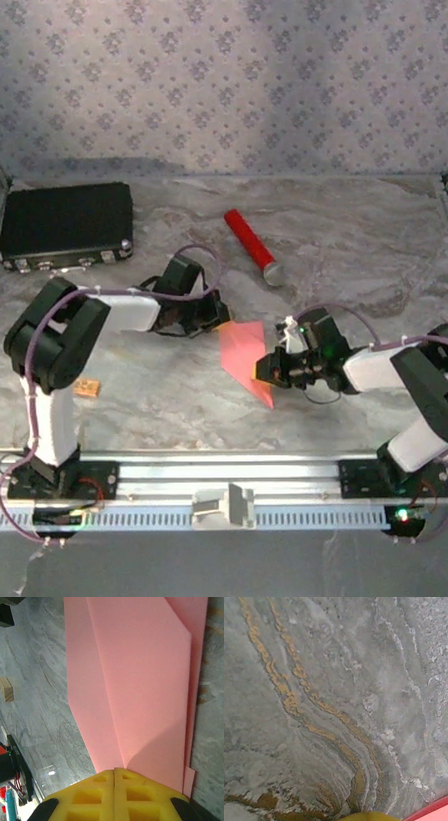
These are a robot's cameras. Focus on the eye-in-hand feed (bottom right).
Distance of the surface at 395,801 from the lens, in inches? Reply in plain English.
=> In camera coordinates, the surface at 395,801 has a depth of 4.0 inches.
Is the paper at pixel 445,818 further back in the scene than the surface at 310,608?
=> yes
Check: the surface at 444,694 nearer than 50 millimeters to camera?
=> no
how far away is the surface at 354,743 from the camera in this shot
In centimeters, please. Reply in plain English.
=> Relative to the camera, the surface at 354,743 sits at a depth of 8.2 centimeters.
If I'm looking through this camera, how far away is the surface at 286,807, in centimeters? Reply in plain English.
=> From the viewpoint of this photo, the surface at 286,807 is 7.0 centimeters away.
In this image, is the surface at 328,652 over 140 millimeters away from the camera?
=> no
